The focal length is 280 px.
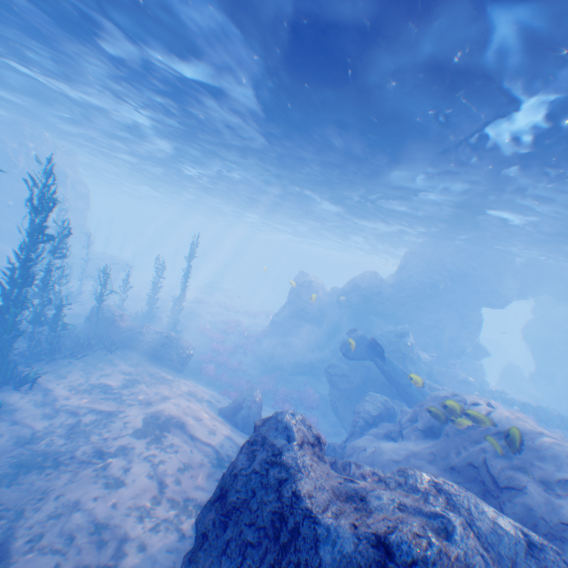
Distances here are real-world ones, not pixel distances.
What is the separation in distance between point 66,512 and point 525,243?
26269 mm

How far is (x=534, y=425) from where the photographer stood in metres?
7.63

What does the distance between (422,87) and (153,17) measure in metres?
8.03

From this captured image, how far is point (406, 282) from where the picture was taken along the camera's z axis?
2423 centimetres

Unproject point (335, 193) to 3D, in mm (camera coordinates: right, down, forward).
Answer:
(3639, -6314, 19906)

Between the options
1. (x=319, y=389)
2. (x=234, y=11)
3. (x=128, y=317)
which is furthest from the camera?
(x=319, y=389)

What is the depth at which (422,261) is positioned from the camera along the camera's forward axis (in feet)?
79.5

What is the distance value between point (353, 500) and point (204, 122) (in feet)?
52.3

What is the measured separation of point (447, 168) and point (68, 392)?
17.9m

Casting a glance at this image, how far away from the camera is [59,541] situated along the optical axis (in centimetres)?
502

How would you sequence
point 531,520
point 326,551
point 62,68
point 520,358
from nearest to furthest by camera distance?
point 326,551
point 531,520
point 62,68
point 520,358

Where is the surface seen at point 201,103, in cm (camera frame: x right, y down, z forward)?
(-359, -790, 1242)

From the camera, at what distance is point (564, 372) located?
92.2 feet

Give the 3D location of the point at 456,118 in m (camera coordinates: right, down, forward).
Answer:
(5.51, -5.29, 9.07)

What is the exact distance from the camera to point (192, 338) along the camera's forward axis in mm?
25094

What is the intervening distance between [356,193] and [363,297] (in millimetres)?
9021

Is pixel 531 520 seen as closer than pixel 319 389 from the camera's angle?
Yes

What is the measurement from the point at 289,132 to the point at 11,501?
48.1 feet

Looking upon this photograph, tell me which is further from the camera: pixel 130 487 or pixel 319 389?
pixel 319 389

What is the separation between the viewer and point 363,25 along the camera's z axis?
6.75 metres

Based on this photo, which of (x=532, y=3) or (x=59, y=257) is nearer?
(x=532, y=3)

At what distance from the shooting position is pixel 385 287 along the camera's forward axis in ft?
79.0

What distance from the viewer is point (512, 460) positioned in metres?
6.73
